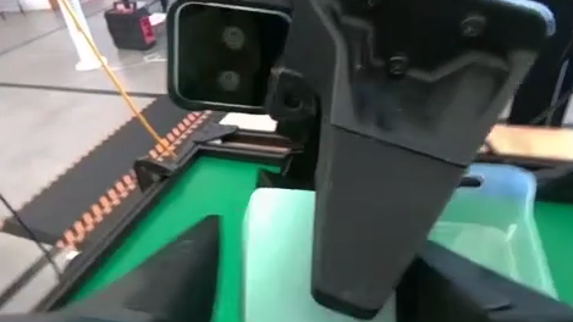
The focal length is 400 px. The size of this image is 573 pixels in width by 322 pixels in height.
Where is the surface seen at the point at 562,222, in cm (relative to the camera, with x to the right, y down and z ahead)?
(31.1, 7.0, 46.4)

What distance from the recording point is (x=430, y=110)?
0.08 meters

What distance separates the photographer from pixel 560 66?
80.1 cm

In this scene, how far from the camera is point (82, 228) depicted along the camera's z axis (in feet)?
6.18

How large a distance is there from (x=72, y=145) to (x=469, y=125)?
293.1 cm

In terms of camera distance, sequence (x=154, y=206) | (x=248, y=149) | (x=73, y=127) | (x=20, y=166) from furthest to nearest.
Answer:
(x=73, y=127)
(x=20, y=166)
(x=248, y=149)
(x=154, y=206)

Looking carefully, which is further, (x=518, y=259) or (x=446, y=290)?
(x=518, y=259)

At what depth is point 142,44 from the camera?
4.12 meters

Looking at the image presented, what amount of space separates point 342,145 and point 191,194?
0.53 m

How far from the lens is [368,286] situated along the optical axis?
0.08 m

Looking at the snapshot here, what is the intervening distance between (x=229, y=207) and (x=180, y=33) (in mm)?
421

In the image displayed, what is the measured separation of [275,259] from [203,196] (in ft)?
1.63

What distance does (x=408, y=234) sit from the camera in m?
0.07

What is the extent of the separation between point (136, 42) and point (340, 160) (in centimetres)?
453.2

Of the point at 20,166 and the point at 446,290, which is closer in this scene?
the point at 446,290

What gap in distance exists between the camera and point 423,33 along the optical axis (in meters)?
0.09

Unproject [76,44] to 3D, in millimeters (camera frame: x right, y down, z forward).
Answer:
(-2320, -1289, 4217)

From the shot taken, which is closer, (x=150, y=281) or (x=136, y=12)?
(x=150, y=281)

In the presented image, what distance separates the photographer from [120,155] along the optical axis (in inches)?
95.09

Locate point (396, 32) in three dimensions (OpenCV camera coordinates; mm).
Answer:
(23, -27, 85)

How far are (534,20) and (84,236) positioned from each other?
206.4cm

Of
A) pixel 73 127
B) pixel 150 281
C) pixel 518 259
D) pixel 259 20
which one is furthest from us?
pixel 73 127

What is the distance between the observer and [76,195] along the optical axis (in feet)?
6.95
